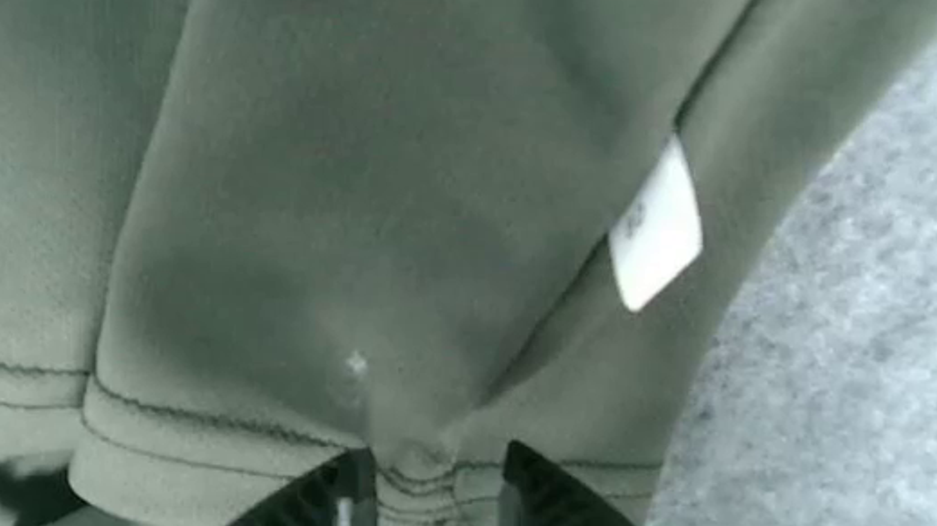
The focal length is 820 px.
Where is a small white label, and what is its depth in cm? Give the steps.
Position in the image: (654, 229)
Edges: (629, 208), (700, 253)
Span in pixels = sqrt((700 - 629)^2 + (253 - 208)^2) = 84 px
Physical span: about 1.2 cm
Depth = focal length * physical span / span in pixels = 820 * 1.2 / 84 = 11.7 cm
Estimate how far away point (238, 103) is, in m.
0.109
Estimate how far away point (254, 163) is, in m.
0.113
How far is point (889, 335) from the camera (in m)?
0.152
